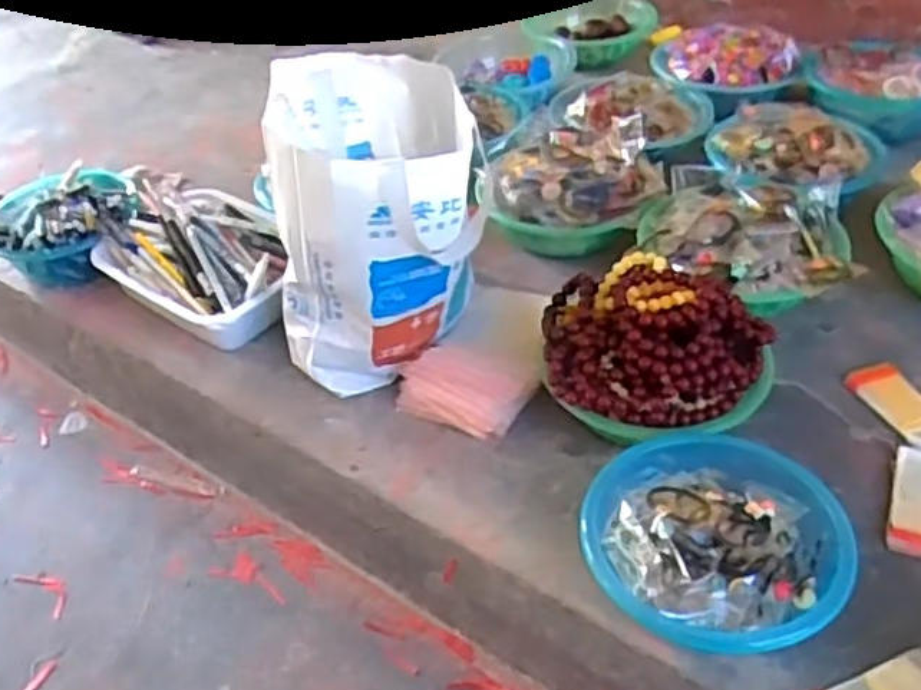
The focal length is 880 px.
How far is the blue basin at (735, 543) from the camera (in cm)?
80.4
